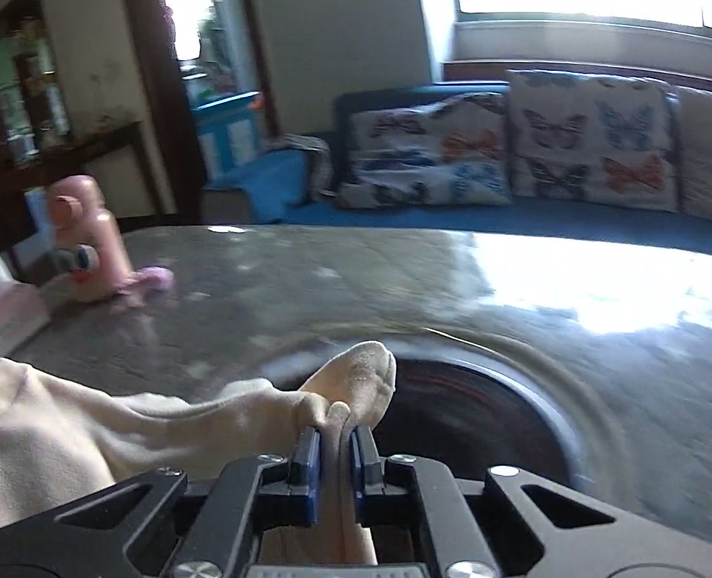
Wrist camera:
**Question:** How far would I have to move to get from the sofa at pixel (500, 218) to the point at (127, 523) in a straight line, in cm? Number only.
**Answer:** 146.2

**Question:** Camera-wise, the point at (606, 433) or the point at (249, 156), which is closer?
**Answer:** point at (606, 433)

**Question:** Range to the pink bottle, in cm? Number only.
**Answer:** 48.5

**Question:** Which one is more distant from the lens: the point at (527, 31) or the point at (189, 550)?
**Answer:** point at (527, 31)

